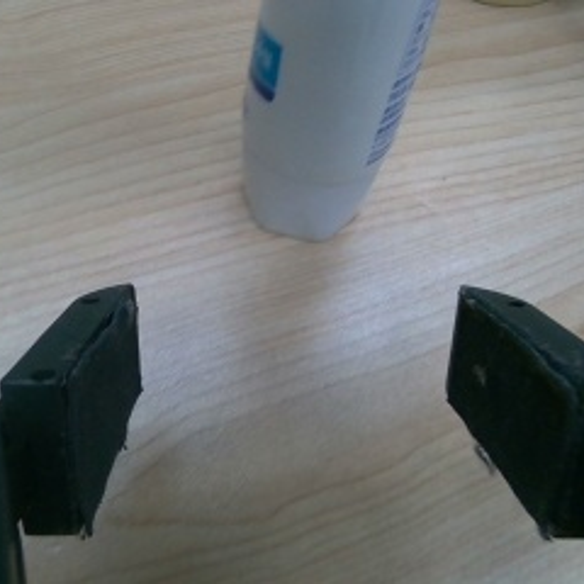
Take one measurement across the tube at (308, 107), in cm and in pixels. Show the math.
Real span ≈ 3.5 cm
Edge pixels: (245, 95), (397, 125)
Span in the image = √((397 − 245)² + (125 − 95)²) = 155 px
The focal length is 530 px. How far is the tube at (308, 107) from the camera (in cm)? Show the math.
Distance from the camera = focal length × real span / span in the image = 530 × 3.5 / 155 = 12.0 cm
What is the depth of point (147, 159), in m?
0.163
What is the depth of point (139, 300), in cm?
13.7
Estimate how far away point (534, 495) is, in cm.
7.5
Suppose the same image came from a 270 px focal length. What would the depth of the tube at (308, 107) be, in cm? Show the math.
Distance from the camera = focal length × real span / span in the image = 270 × 3.5 / 155 = 6.1 cm
